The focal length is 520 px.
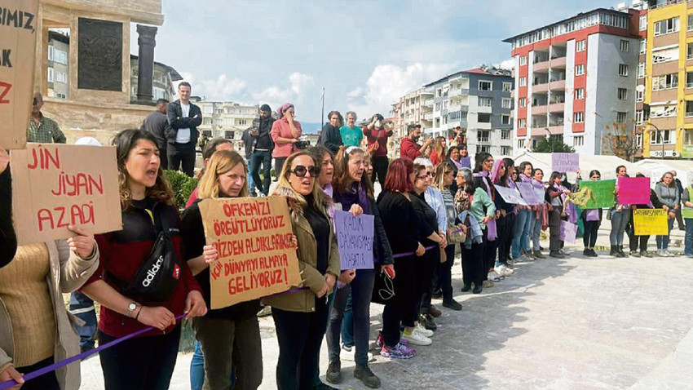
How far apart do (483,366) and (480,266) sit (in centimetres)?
344

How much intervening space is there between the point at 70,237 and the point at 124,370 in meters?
0.88

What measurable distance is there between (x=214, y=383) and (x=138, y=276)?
1097 millimetres

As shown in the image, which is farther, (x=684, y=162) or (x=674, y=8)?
(x=674, y=8)

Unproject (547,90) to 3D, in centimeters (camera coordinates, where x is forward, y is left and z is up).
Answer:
(7406, -2849, 1485)

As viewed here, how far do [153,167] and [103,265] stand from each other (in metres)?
0.62

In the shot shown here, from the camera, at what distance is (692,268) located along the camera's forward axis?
11.5m

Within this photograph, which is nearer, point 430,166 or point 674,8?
point 430,166

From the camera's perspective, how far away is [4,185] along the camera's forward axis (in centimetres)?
201

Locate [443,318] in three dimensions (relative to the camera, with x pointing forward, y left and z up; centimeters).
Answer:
(729, -135, -172)

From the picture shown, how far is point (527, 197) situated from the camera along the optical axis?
1133cm

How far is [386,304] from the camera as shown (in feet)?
18.4

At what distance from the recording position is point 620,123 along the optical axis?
66.9m

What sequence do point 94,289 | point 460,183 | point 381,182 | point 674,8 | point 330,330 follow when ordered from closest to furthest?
point 94,289, point 330,330, point 460,183, point 381,182, point 674,8

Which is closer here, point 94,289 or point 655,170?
point 94,289

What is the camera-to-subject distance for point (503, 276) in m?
10.2

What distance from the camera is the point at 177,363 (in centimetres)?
526

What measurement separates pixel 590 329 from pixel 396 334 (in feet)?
9.71

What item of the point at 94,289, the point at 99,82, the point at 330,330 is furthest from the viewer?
the point at 99,82

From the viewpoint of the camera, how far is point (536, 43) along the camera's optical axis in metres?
76.7

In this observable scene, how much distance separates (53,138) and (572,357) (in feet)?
24.5

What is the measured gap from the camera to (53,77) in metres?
75.1

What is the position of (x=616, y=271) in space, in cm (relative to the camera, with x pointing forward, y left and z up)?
(1100, -569, -160)
